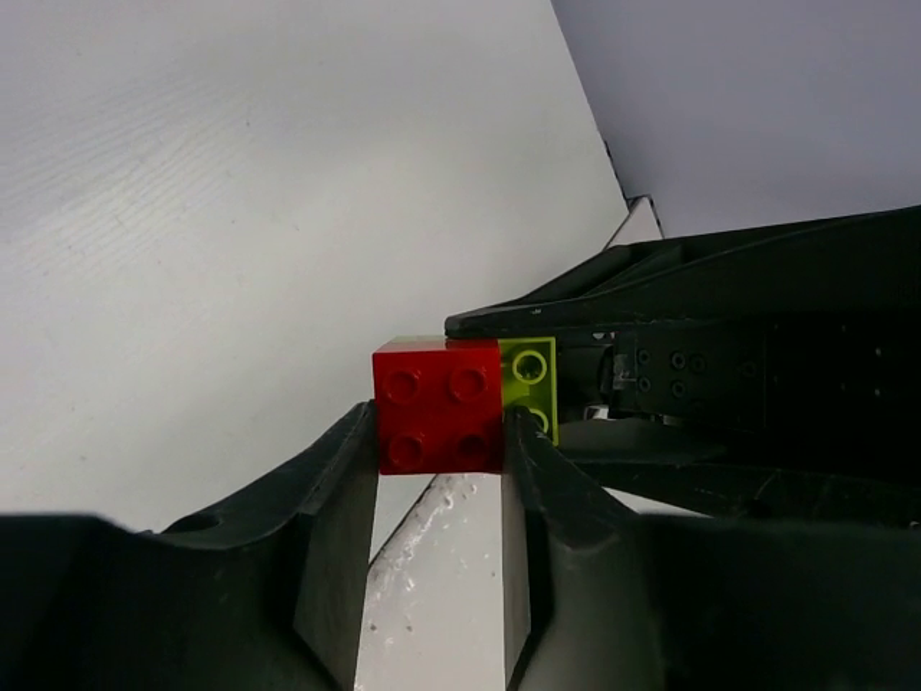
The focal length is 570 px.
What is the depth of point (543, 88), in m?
0.562
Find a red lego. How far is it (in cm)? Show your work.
Position in the image: (436, 385)
Edge pixels: (377, 407), (501, 403)
Span in the image = √((501 − 377)² + (407 − 403)²) = 124 px
Physical span ≈ 3.1 cm
Distance = focal length × physical span / span in the image = 570 × 3.1 / 124 = 14.2 cm
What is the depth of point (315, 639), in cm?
8.4
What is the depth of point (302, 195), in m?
0.372
